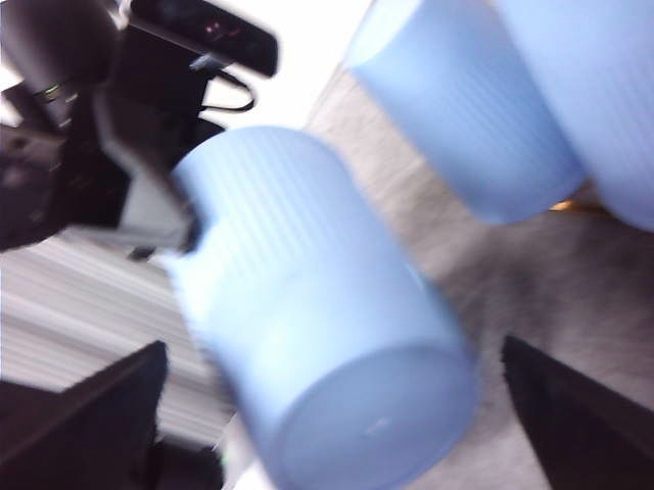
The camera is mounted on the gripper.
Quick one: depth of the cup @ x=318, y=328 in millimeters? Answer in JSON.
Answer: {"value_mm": 131}
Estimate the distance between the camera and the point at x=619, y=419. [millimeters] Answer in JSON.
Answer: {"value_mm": 80}
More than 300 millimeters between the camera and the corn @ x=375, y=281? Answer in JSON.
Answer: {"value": null}
